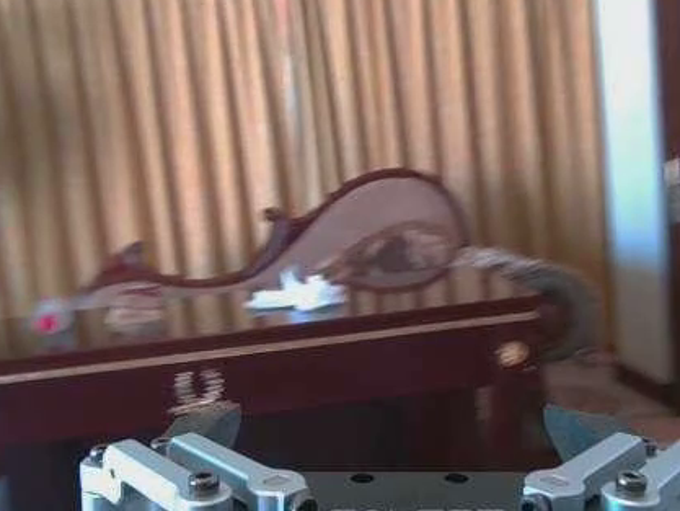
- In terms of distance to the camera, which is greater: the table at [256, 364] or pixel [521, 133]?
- Pixel [521, 133]
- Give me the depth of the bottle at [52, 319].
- Roughly 1.149 metres
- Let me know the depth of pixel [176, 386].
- Roughly 1.072 metres
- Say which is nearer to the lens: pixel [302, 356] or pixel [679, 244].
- Pixel [302, 356]
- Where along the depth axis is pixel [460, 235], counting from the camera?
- Roughly 2.673 metres
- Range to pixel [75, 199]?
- Roughly 3.125 metres
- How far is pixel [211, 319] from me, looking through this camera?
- Roughly 1.180 metres
